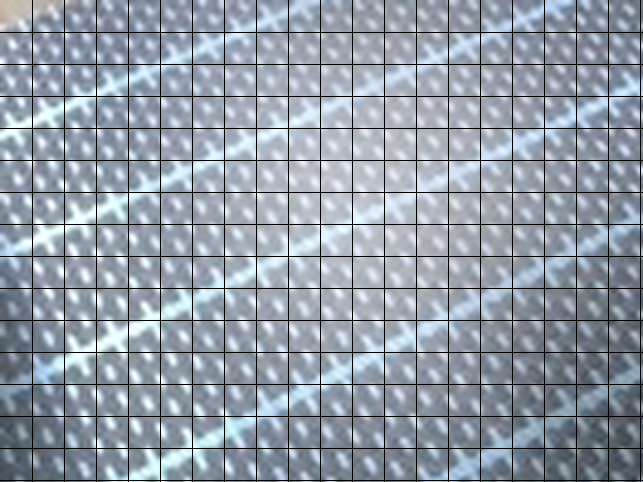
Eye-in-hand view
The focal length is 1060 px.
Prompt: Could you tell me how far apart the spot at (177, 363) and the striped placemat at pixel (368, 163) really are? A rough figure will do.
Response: 29 mm.

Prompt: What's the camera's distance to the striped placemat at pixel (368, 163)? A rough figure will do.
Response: 111 mm.

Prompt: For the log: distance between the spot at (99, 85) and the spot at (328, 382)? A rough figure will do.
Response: 40 mm.

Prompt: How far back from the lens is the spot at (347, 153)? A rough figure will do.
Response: 111 mm.

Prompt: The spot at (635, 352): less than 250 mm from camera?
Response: Yep.

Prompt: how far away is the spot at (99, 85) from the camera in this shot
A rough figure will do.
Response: 112 mm.

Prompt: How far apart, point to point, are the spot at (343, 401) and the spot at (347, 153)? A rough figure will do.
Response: 26 mm.

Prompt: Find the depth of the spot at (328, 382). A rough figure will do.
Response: 102 mm.

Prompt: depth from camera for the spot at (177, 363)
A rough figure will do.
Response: 101 mm.

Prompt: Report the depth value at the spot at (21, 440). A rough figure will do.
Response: 98 mm.

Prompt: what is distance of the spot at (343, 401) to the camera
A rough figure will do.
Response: 101 mm.

